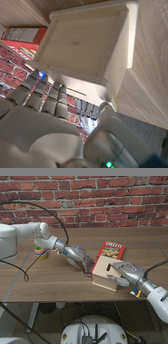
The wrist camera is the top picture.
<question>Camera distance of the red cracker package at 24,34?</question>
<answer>That's 26.8cm.</answer>
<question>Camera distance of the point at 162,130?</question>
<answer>That's 221.8cm.</answer>
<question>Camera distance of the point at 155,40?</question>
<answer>That's 19.6cm.</answer>
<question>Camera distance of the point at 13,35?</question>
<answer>That's 28.3cm.</answer>
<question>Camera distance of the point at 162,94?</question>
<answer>That's 36.9cm.</answer>
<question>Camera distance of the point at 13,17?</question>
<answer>That's 26.2cm.</answer>
